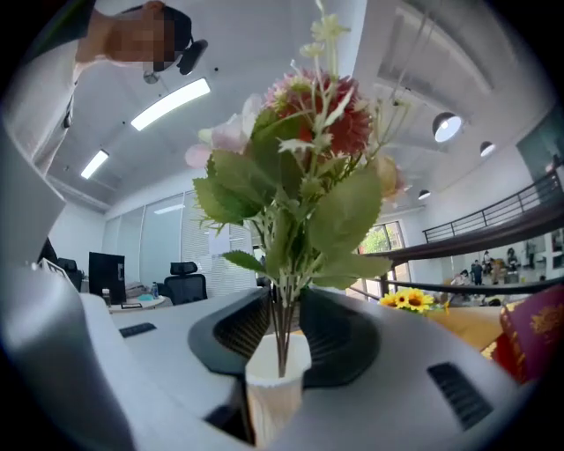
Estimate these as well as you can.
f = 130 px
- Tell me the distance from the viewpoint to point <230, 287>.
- 1.50 m
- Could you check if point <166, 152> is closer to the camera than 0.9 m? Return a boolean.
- false
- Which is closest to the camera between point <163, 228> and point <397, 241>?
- point <163, 228>
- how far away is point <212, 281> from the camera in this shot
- 1.53 m
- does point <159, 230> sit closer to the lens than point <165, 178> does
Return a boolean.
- true
